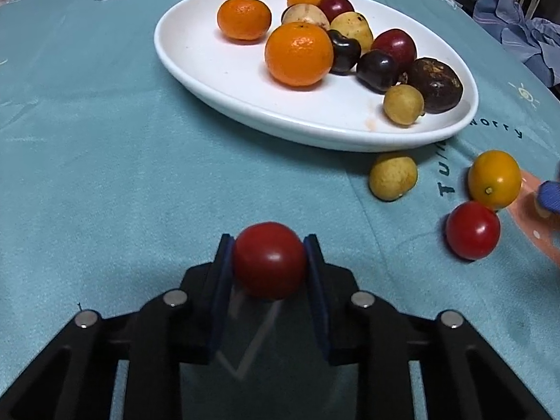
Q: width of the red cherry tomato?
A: Around 2.7 centimetres, I'd say.
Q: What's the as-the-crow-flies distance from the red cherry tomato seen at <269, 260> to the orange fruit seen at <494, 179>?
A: I'd say 13.8 centimetres.
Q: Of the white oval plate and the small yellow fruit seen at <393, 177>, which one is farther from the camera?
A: the white oval plate
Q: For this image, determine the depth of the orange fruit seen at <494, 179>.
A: Around 13.6 centimetres.
